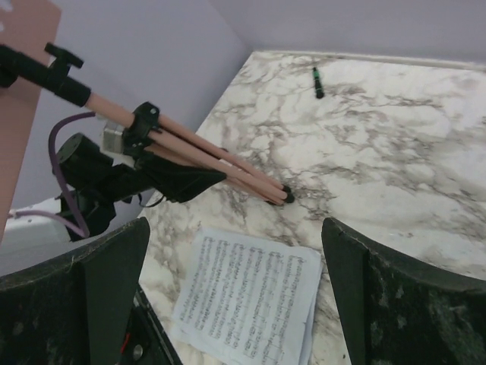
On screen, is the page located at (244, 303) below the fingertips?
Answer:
Yes.
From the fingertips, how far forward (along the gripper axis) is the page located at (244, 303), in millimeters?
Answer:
101 millimeters.
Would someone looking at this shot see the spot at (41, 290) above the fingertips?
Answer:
No.
